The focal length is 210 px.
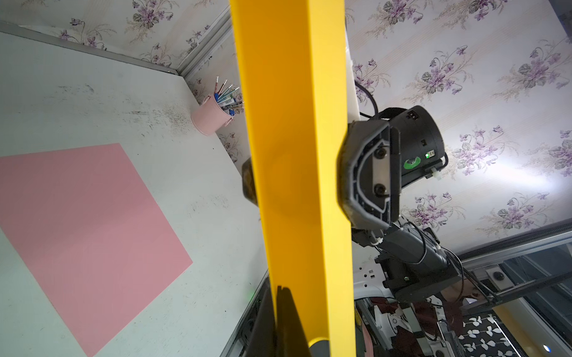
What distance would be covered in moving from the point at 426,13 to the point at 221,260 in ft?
2.76

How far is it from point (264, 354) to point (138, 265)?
1.391ft

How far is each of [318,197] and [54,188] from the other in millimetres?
455

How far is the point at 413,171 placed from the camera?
0.22m

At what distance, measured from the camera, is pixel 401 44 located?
2.051ft

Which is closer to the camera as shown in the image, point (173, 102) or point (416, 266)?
point (416, 266)

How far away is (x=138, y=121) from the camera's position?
0.52 m

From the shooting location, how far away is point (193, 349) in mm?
391

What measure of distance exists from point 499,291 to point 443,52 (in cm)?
67.0

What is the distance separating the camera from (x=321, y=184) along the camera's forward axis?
0.08 metres

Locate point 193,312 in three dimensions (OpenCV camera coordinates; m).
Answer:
(-0.189, 0.257, 0.422)

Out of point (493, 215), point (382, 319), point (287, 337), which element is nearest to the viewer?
point (287, 337)

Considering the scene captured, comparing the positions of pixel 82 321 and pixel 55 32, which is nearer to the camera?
pixel 82 321

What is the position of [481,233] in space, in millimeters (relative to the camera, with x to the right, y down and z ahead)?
(603, 160, 667)

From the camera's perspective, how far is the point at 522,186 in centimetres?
61.4

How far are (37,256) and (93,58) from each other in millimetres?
445

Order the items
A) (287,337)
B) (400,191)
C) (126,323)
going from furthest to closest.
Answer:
(126,323) → (400,191) → (287,337)

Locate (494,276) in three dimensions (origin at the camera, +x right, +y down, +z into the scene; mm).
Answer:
(618, 273, 642)

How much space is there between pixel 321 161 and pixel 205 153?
664 millimetres

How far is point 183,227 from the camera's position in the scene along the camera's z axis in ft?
1.60

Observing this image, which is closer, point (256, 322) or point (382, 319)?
point (256, 322)

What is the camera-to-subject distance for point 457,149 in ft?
2.10

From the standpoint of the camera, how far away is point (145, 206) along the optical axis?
0.43 metres
